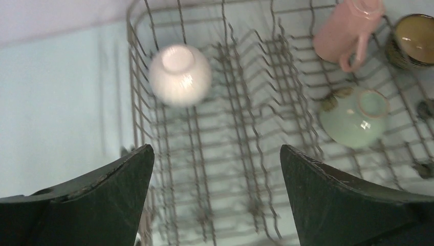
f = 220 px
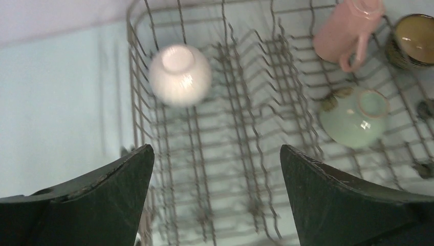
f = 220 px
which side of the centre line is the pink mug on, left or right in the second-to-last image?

right

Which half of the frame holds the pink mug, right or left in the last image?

right

